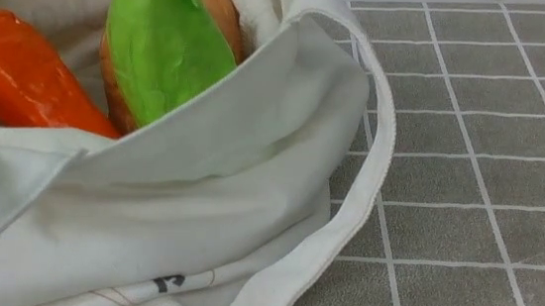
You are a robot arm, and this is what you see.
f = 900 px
Input: Tell me how far into the scene point (314, 262) sits, measured from the camera. Answer in cm.
Output: 32.0
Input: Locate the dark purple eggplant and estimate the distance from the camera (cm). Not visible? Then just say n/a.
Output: n/a
